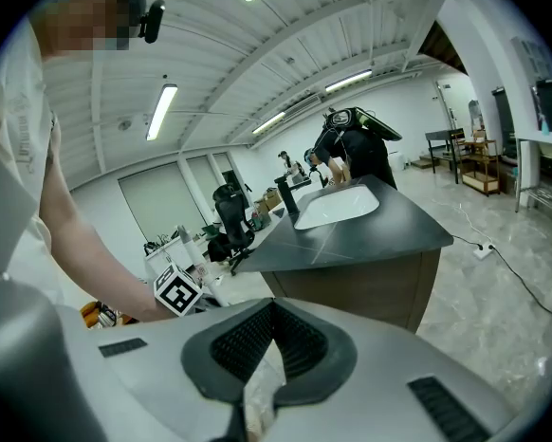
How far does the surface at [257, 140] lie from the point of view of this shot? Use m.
5.147m

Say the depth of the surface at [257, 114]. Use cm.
346.7cm

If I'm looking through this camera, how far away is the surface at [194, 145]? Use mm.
3351mm

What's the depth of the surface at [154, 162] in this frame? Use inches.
104.4in

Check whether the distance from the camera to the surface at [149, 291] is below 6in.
no

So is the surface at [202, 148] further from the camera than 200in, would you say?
no

